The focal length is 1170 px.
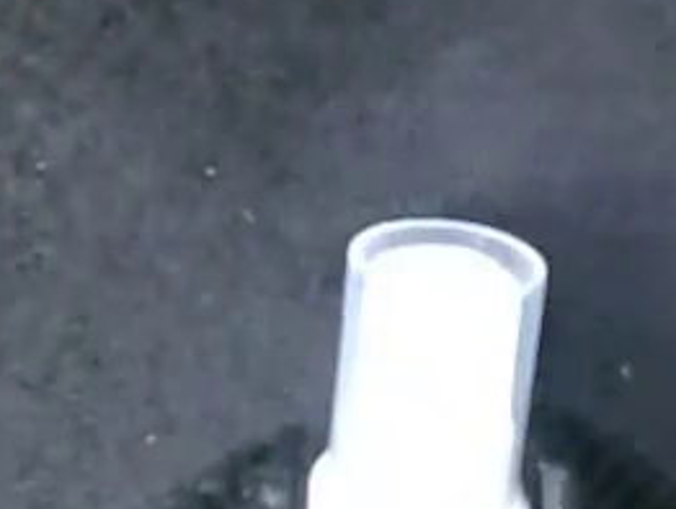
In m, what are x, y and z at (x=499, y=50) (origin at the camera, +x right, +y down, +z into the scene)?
(0.016, -0.021, 0.118)

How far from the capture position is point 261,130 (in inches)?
4.85

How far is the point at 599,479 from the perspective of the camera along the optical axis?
11.6 centimetres

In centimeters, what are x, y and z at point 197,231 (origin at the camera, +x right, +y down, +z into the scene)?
(-1.5, -0.2, 12.9)

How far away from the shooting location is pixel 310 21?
0.388 feet

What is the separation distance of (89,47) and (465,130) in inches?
1.51

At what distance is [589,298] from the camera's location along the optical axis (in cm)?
12.7

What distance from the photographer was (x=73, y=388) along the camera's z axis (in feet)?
0.453

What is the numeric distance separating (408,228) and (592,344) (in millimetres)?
26

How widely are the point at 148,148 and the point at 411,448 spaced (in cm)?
4.2

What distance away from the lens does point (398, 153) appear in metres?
0.123

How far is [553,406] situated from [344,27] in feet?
0.161

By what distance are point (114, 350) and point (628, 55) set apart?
6.5cm

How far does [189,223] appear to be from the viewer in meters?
0.128

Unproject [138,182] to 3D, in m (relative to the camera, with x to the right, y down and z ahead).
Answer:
(-0.021, -0.007, 0.127)

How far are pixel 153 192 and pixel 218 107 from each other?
0.039 ft

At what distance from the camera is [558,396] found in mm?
136

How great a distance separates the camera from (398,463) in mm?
114
